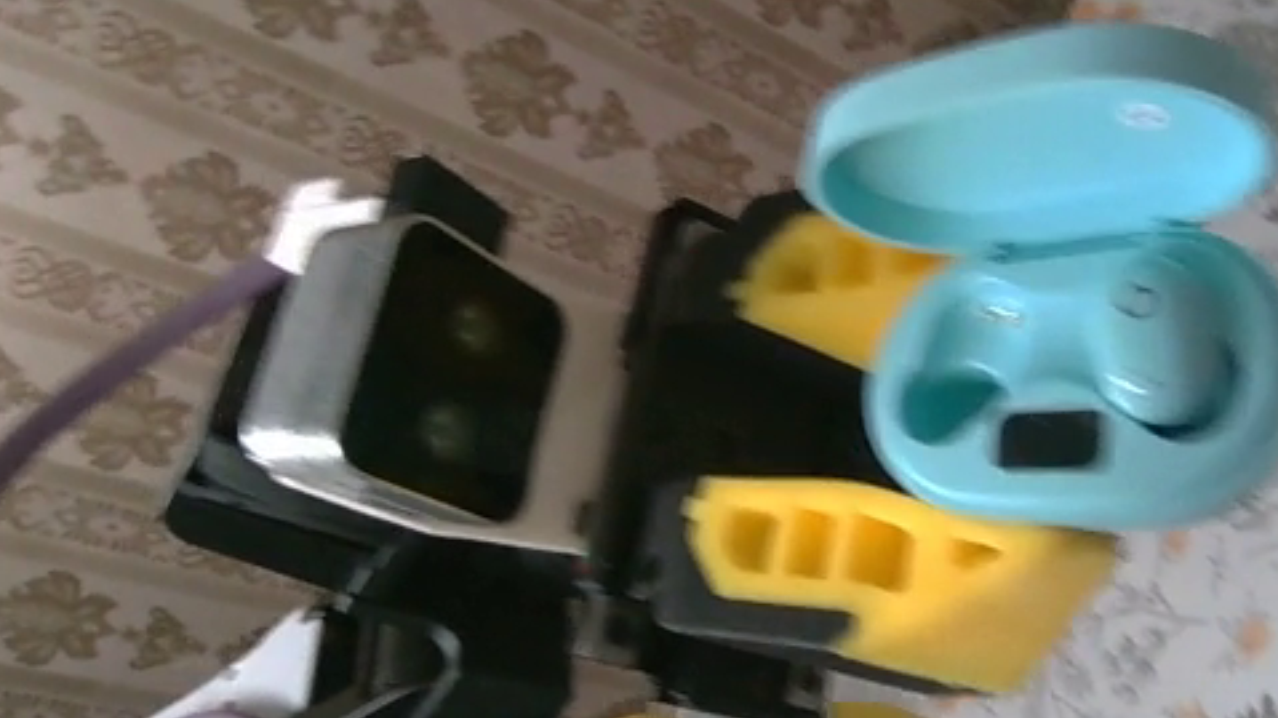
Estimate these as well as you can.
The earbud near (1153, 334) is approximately 1.5 cm in width.
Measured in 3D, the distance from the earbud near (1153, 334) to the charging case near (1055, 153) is 2.7 cm.
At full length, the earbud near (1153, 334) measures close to 2.3 cm.
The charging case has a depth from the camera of 13.5 cm.
